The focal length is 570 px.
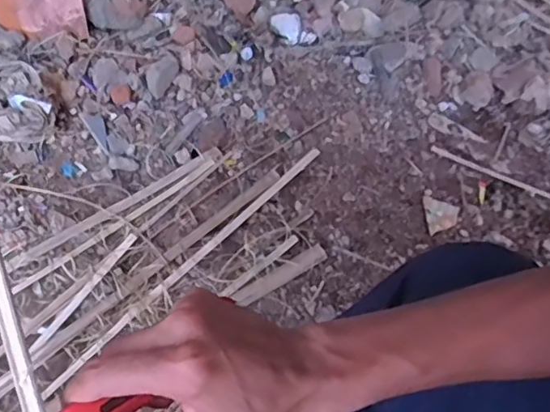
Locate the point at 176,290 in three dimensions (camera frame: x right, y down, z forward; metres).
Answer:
(-0.176, 0.149, 0.989)

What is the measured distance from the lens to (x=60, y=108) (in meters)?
1.126

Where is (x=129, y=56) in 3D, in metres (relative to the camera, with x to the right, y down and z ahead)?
(-0.321, -0.327, 1.217)

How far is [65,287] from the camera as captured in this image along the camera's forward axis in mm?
969

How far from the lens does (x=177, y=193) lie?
1099 millimetres

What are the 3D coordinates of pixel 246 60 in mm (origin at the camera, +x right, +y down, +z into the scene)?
(-71, -322, 1285)

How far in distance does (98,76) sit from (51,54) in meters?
0.118

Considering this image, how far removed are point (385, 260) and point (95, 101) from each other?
2.153ft

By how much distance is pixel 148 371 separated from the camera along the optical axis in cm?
28.7

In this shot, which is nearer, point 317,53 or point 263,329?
point 263,329

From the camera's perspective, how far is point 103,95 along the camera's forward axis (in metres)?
1.172

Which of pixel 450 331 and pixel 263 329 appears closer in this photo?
pixel 263 329

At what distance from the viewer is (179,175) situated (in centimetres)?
111.7

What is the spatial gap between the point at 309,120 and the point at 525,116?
421 millimetres

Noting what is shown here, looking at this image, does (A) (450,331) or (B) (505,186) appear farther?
(B) (505,186)

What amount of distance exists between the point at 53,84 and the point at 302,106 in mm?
522

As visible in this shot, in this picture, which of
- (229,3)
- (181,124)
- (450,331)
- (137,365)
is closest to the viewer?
(137,365)

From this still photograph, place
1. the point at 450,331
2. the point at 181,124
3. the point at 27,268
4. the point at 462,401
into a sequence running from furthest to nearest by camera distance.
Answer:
the point at 181,124 → the point at 27,268 → the point at 462,401 → the point at 450,331

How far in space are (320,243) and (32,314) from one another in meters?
0.536

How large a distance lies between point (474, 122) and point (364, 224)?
34.1 cm

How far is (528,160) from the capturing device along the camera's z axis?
1247 mm

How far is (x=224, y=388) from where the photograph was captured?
298 millimetres

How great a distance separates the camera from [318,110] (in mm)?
1252
